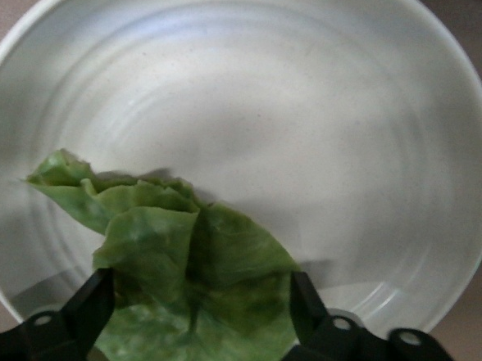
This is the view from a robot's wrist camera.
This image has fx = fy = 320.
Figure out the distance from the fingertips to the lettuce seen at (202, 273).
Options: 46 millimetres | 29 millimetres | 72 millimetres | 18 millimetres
29 millimetres
